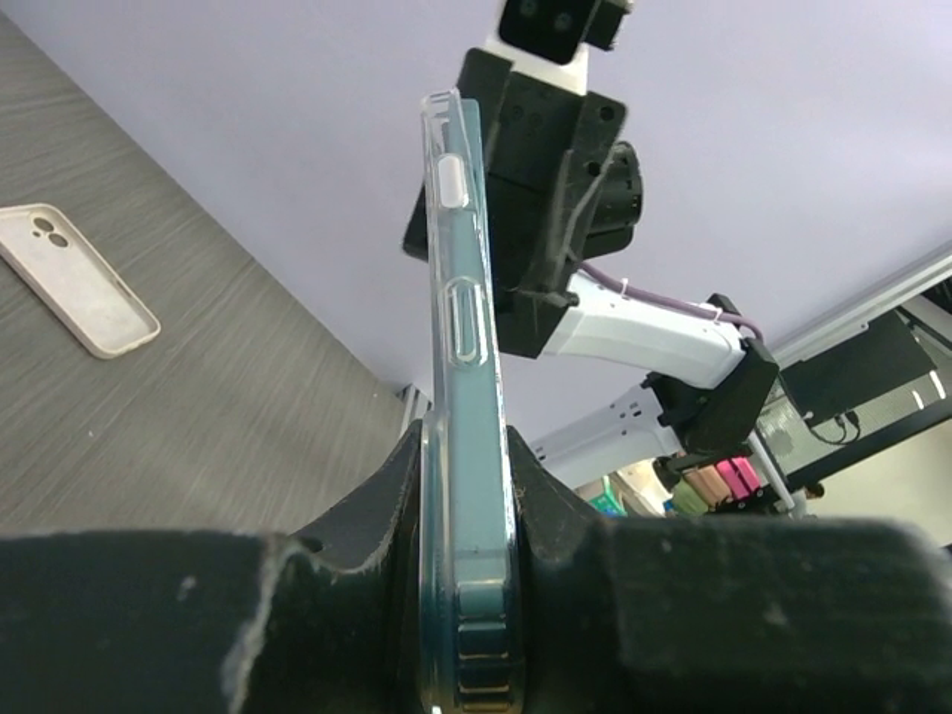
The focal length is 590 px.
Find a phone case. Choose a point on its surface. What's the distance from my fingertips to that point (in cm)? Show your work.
Where the fingertips would meet: at (464, 431), depth ~ 14.9 cm
Phone case: at (48, 252), depth ~ 49.7 cm
Forward = object depth - fingertip depth = 49.7 - 14.9 = 34.8 cm
Right of the fingertips ~ -36.7 cm
Down from the fingertips ~ -11.1 cm
Distance = sqrt(forward**2 + right**2 + down**2) = sqrt(34.8**2 + (-36.7)**2 + (-11.1)**2) = 51.8 cm
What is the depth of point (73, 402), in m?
0.447
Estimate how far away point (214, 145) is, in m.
0.732
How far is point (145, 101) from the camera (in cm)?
70.9
